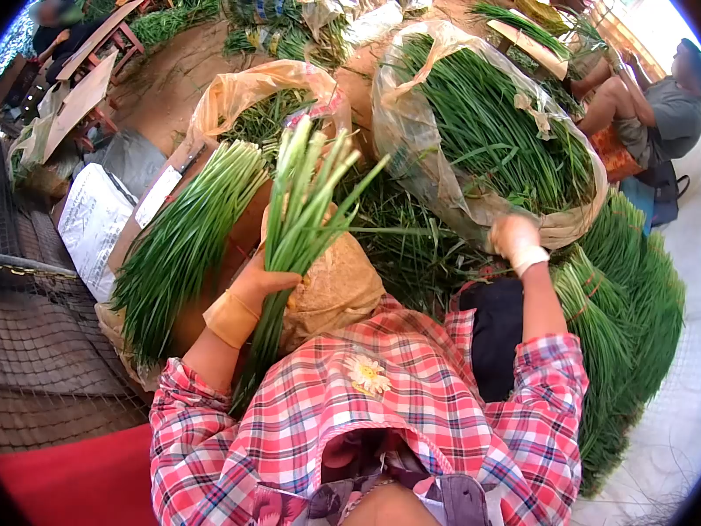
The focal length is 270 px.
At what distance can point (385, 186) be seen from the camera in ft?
2.64

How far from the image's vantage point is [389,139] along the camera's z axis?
608 mm

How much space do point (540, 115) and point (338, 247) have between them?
510mm

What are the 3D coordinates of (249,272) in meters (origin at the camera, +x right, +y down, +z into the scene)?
(-0.128, 0.012, 0.324)

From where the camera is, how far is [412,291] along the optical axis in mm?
729

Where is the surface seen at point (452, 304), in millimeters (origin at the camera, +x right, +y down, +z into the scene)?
(299, 122, 742)

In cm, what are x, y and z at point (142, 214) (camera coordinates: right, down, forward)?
(-52.6, -12.2, 52.1)

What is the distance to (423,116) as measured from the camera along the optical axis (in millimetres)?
458

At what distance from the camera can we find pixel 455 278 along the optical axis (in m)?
0.72

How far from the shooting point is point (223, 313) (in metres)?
0.30

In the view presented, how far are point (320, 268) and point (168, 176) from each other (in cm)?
47.6

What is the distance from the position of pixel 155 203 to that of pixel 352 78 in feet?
2.75

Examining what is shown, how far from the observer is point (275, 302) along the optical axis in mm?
341

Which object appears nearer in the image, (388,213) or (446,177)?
(446,177)

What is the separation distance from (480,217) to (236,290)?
19.50 inches

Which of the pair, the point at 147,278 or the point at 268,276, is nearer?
the point at 268,276

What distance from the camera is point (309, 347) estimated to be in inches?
12.87

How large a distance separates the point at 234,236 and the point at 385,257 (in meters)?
0.40

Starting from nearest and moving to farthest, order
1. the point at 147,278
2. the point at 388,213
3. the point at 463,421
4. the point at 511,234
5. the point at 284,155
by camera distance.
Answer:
the point at 463,421 < the point at 284,155 < the point at 511,234 < the point at 147,278 < the point at 388,213

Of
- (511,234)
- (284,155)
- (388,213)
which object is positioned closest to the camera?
(284,155)

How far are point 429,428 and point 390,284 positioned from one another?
1.730ft

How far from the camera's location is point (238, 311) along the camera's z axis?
31.2cm
